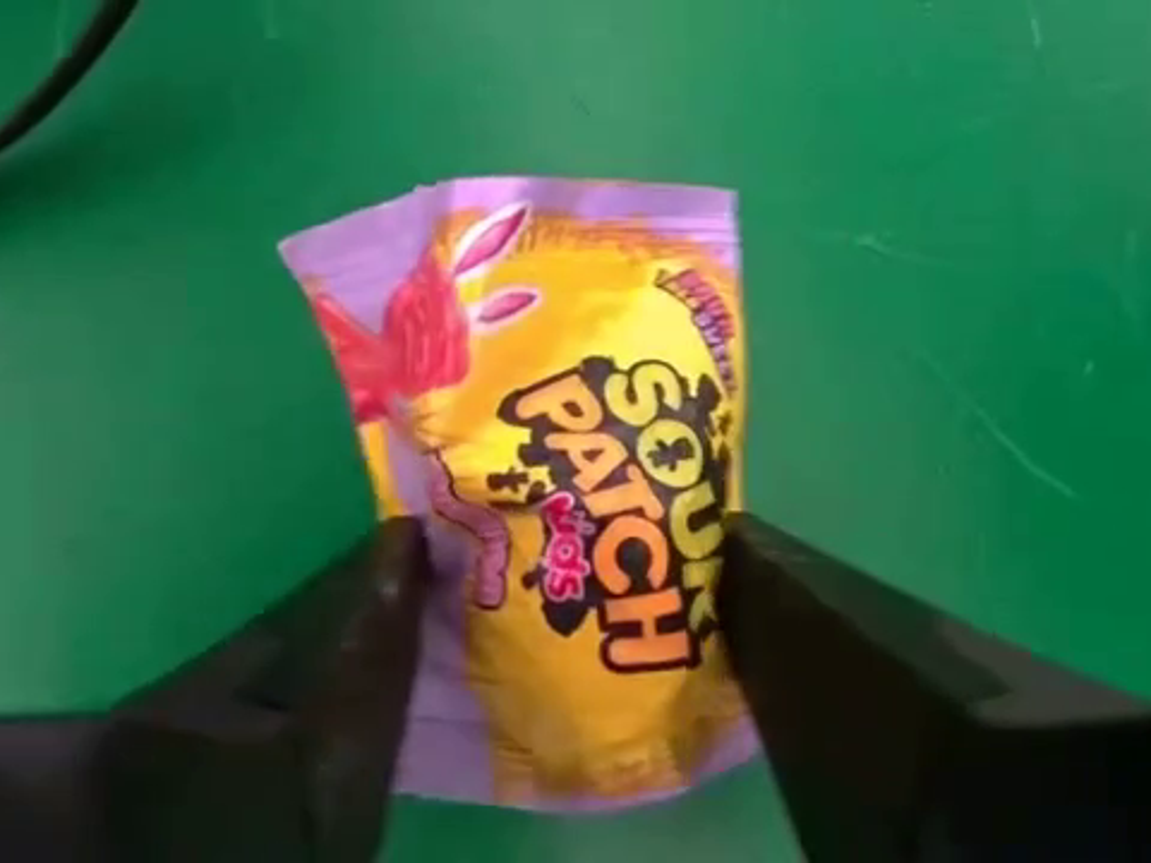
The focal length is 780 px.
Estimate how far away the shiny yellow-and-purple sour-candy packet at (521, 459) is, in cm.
9.6
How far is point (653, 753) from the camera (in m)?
0.092
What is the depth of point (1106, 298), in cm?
11.9
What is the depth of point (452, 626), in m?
0.096
